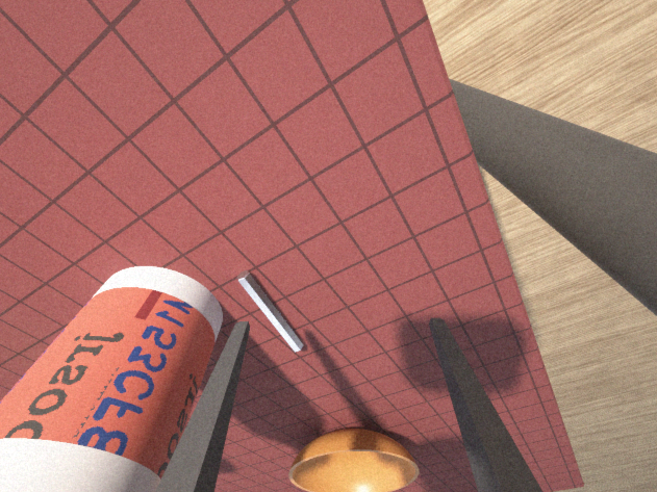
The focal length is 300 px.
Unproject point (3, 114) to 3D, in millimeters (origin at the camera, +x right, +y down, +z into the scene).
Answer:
(-117, -47, 106)

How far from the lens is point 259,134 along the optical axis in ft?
0.366

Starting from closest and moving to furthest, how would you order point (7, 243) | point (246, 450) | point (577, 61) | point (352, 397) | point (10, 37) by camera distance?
point (10, 37)
point (7, 243)
point (352, 397)
point (246, 450)
point (577, 61)

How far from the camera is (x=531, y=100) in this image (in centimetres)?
68.5

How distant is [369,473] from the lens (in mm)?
282

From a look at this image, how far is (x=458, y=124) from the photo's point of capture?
0.110 m

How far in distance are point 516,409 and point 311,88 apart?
10.91 inches

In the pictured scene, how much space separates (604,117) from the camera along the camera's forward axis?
70.8 centimetres

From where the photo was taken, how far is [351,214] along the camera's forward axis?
13.2cm

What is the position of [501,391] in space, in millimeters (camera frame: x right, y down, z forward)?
(128, 108, 222)

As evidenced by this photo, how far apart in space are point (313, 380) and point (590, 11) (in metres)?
0.862

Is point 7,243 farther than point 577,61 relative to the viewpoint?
No

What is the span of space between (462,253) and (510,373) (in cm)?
12.3

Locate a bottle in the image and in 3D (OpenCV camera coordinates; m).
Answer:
(109, 390), at (-0.075, 0.049, 0.101)

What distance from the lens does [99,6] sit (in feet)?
0.292

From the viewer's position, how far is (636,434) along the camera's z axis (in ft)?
5.672

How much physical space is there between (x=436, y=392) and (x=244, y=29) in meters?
0.244

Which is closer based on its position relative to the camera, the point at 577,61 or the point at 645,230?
the point at 645,230

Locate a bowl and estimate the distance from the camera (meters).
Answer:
[353,465], 0.285 meters
